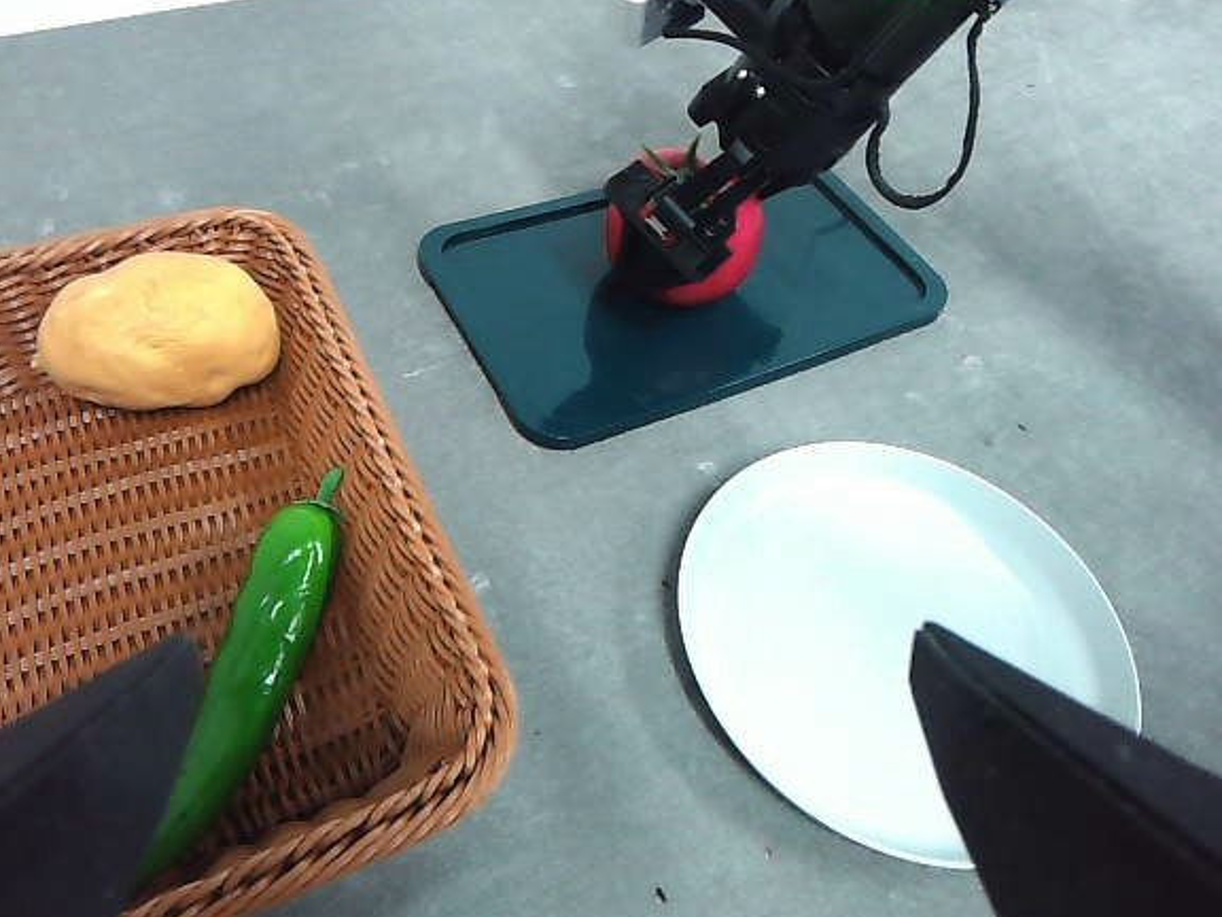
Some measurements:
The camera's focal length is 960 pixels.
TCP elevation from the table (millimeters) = 245
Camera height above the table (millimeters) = 358
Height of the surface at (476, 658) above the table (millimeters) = 66
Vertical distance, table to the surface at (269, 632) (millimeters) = 41
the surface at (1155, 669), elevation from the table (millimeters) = 0
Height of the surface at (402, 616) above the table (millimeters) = 42
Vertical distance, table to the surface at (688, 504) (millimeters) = 0
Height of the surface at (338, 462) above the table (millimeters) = 40
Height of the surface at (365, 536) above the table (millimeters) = 40
